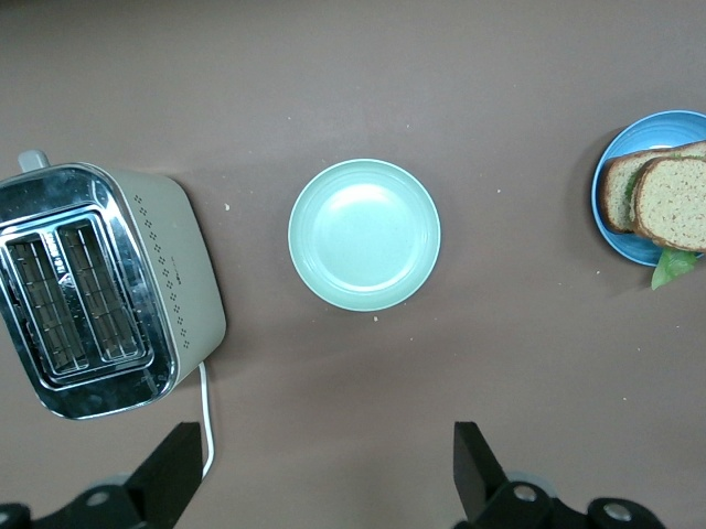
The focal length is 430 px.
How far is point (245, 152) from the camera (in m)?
0.57
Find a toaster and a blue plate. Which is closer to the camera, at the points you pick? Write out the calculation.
Toaster: pixel (111, 305), depth ≈ 42.6 cm
Blue plate: pixel (364, 223), depth ≈ 57.3 cm
Comparison: 42.6 < 57.3
Closer: toaster
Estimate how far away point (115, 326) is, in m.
0.43
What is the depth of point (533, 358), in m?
0.61
